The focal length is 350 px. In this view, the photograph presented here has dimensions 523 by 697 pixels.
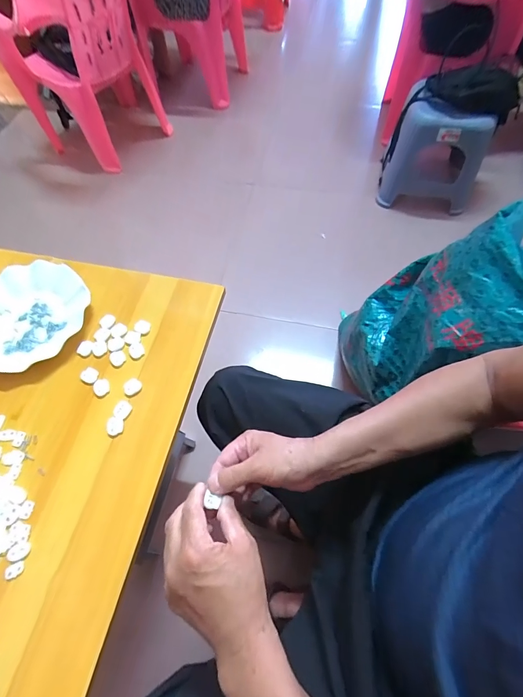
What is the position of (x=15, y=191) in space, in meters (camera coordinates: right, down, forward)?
(-1.111, -0.712, 1.571)

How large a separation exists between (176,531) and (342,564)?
0.760 feet

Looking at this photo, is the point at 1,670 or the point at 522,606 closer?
the point at 522,606

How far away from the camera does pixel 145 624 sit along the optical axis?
0.69 metres

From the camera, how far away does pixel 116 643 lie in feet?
2.16

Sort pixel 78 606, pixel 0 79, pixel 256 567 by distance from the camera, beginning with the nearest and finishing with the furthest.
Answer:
pixel 256 567 < pixel 78 606 < pixel 0 79

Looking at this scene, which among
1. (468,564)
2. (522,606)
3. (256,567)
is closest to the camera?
(522,606)

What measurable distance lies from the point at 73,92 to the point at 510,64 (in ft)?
4.71

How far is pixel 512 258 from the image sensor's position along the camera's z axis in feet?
1.54

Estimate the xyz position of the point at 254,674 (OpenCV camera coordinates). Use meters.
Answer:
(-0.006, 0.254, 0.271)

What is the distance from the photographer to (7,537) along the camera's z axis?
1.285 feet

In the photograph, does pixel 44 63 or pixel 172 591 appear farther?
pixel 44 63

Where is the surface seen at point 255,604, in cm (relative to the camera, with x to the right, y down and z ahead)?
(-0.5, 22.1, 30.0)

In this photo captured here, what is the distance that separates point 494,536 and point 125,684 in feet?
2.36

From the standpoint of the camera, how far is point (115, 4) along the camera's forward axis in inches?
43.86

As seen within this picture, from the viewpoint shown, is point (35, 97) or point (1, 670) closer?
point (1, 670)

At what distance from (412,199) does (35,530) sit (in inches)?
54.47

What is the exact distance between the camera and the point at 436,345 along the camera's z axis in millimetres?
550

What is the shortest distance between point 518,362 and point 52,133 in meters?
1.83

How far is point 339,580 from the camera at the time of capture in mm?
424

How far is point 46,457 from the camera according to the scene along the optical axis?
1.423ft

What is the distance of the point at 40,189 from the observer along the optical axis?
5.144ft

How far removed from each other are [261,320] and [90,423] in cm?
71.2
